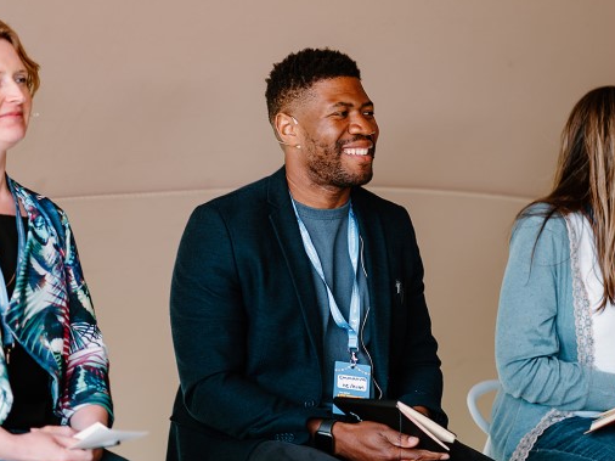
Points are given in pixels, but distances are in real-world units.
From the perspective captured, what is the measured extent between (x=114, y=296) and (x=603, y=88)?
264 centimetres

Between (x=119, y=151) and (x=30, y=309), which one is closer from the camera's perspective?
(x=30, y=309)

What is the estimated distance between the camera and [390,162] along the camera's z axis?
6.17 metres

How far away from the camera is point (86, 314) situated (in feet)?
9.42

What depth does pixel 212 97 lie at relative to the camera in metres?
5.67

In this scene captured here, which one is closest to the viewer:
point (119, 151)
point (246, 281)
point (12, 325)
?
point (12, 325)

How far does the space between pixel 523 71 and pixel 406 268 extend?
3078 mm

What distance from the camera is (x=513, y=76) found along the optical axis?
6.23 meters

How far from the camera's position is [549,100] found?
247 inches

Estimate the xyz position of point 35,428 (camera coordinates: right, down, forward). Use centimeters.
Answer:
(-63, 46, 262)

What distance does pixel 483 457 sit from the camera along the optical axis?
309 centimetres

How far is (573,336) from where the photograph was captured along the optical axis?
3.45 m

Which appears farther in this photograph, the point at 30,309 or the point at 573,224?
the point at 573,224

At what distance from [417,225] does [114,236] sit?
173 cm

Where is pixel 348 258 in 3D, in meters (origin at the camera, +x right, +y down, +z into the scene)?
(0.12, 0.08, 3.32)

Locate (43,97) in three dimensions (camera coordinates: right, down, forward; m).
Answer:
(-1.22, -0.61, 5.20)

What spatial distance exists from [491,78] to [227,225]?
3.41 meters

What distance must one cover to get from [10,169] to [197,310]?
2.44 meters

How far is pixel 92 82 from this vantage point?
209 inches

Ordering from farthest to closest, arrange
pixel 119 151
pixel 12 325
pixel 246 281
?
pixel 119 151
pixel 246 281
pixel 12 325

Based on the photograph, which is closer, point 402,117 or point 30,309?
point 30,309

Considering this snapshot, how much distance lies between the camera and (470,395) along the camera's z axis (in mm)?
3507

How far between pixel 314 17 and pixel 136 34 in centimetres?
96
